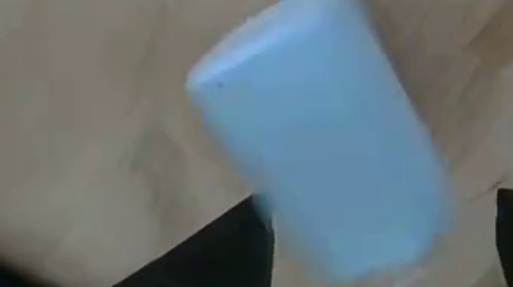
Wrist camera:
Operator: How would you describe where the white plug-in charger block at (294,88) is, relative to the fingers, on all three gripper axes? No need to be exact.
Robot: Left: 2 cm, up: 3 cm, back: 0 cm.
